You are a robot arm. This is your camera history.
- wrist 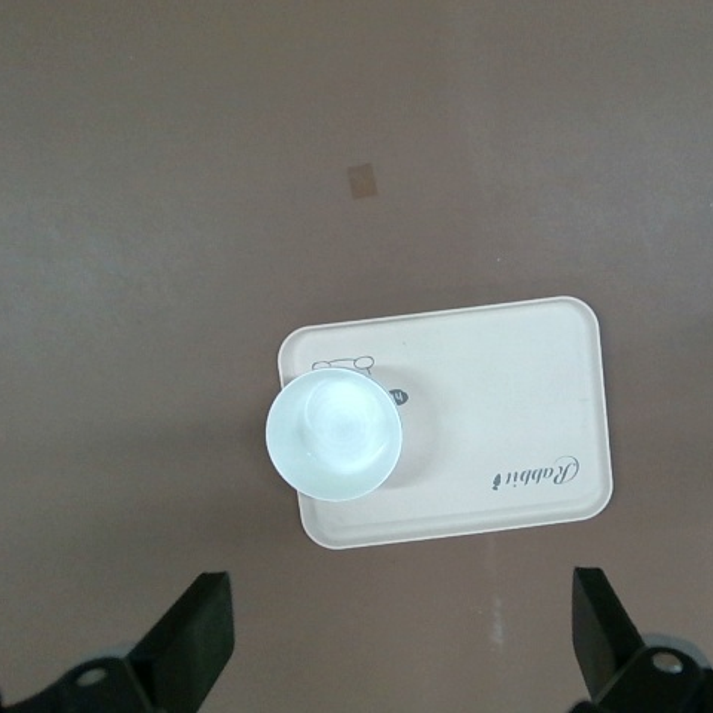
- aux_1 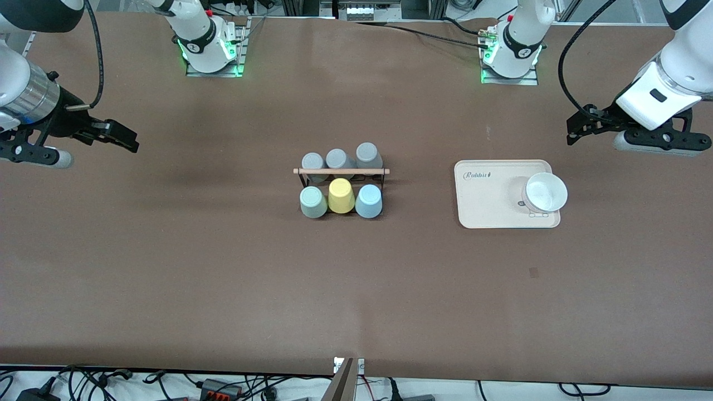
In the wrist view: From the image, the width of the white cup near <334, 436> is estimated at 11.9 centimeters.
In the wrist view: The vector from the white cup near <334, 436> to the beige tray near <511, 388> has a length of 17.4 centimeters.
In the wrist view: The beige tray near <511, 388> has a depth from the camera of 55.5 centimeters.
